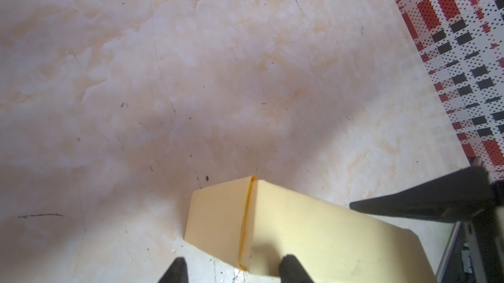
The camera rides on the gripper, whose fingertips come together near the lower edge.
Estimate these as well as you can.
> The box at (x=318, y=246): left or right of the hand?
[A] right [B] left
A
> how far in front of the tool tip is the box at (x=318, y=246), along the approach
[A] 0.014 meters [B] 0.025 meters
A
